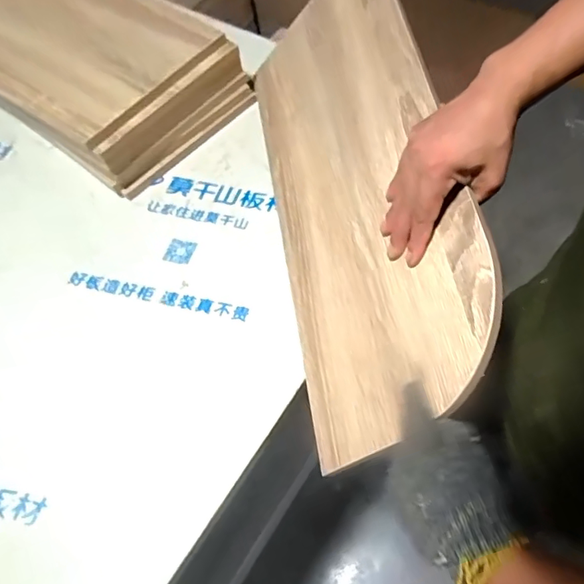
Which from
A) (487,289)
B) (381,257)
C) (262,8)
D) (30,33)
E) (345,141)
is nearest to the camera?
(487,289)

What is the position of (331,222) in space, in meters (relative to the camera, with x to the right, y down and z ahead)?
(0.047, -0.072, 0.534)

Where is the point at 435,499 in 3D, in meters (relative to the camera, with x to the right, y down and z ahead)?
(0.089, 0.130, 0.267)

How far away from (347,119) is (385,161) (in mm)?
99

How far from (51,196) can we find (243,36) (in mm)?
384

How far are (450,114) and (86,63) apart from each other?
0.48 m

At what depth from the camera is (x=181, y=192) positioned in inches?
27.15

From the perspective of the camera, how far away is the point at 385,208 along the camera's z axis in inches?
18.79

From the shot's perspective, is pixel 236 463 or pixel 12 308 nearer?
pixel 236 463

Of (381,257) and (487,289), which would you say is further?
(381,257)

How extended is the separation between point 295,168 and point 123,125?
20.2cm

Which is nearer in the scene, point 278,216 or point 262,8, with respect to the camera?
point 278,216

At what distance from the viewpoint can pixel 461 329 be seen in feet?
1.20

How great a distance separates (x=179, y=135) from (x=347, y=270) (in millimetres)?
337

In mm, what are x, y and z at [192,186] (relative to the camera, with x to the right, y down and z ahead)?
(-121, -131, 693)

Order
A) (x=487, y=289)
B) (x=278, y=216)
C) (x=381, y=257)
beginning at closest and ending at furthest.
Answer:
1. (x=487, y=289)
2. (x=381, y=257)
3. (x=278, y=216)

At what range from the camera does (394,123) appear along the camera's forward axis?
50.3cm

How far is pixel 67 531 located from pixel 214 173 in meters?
0.46

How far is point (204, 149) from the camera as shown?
72.3 centimetres

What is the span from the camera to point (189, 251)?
63.7 centimetres

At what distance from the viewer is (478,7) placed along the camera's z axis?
6.172 ft

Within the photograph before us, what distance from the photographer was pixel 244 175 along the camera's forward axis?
69.4cm

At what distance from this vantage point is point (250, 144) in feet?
2.42
